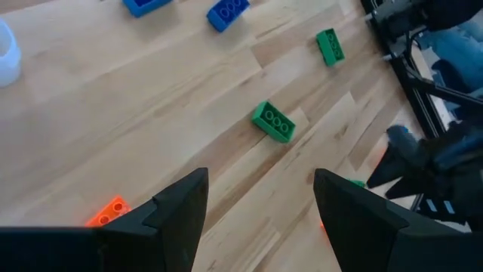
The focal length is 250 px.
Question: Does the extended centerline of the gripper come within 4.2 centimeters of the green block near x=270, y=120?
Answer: No.

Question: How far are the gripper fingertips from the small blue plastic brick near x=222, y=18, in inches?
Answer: Estimated at 11.9 inches.

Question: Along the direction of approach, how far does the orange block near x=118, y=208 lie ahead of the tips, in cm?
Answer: Estimated 11.0 centimeters.

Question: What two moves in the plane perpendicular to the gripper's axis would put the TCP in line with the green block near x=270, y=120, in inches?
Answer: The in-plane displacement from the gripper axis to the green block near x=270, y=120 amounts to 1.2 inches to the right and 1.8 inches down.

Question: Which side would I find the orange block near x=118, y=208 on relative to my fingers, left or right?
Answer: For the orange block near x=118, y=208, it's left.

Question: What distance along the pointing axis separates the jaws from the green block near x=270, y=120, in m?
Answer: Close to 0.256 meters.

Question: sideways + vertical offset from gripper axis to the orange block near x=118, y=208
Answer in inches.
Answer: Move the gripper 5.4 inches to the left and 3.7 inches down.

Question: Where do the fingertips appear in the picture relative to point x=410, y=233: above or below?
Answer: In the picture, the fingertips are above point x=410, y=233.

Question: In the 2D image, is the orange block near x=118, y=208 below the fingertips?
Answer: Yes.

